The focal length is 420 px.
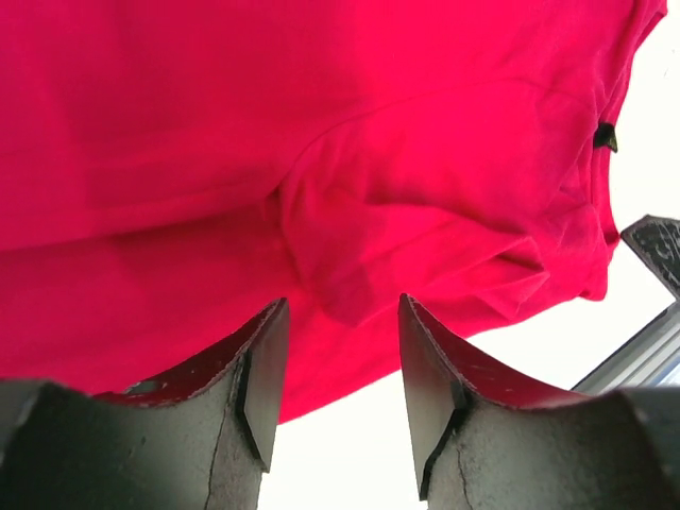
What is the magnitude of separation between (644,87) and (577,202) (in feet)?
0.339

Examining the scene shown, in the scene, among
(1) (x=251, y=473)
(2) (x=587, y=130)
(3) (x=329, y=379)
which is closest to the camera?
(1) (x=251, y=473)

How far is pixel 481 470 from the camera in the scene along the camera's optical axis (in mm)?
61

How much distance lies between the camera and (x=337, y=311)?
17.1 cm

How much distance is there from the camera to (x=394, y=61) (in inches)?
6.36

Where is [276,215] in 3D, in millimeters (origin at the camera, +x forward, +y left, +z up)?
(158, 26, 16)

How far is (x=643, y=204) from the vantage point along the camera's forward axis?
0.330m

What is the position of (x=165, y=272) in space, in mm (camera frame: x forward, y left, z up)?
(140, 61, -5)

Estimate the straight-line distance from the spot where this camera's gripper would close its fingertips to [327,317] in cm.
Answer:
3.4

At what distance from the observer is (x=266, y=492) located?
0.199 meters

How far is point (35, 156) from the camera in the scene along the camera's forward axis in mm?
113

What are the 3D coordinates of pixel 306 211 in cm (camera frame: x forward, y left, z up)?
(16.0, 1.5, 1.7)

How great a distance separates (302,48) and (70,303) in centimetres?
11.2

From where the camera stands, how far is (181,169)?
0.134 m

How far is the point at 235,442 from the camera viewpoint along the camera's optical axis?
0.259 feet

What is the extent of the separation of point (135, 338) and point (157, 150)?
2.51 inches

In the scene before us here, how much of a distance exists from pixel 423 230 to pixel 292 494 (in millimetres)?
148

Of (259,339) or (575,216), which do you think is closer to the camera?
(259,339)

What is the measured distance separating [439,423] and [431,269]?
0.108m

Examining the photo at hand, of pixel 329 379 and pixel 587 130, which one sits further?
pixel 587 130

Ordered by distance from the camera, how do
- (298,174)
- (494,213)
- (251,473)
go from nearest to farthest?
(251,473)
(298,174)
(494,213)

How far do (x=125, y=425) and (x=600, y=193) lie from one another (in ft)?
1.020

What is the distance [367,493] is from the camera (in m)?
0.243

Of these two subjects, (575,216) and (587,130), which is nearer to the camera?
(587,130)

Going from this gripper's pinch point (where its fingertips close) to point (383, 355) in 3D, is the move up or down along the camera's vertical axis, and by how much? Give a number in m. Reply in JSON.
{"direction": "down", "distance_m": 0.030}

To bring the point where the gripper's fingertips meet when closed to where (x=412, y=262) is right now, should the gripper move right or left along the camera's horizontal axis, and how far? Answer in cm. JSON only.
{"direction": "right", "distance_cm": 3.1}

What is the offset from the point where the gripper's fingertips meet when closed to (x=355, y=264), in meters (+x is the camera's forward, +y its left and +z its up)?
(0.020, -0.005, 0.016)
